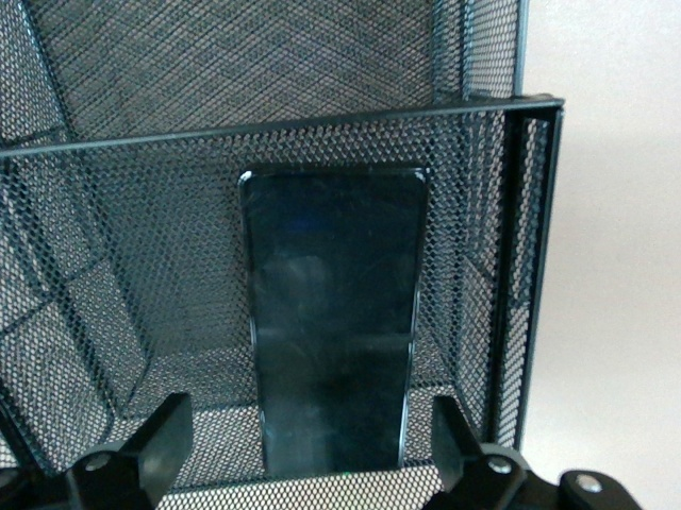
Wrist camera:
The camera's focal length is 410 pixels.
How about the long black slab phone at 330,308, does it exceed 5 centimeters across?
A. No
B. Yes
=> B
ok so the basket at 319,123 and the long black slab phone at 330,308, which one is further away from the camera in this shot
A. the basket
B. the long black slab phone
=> B
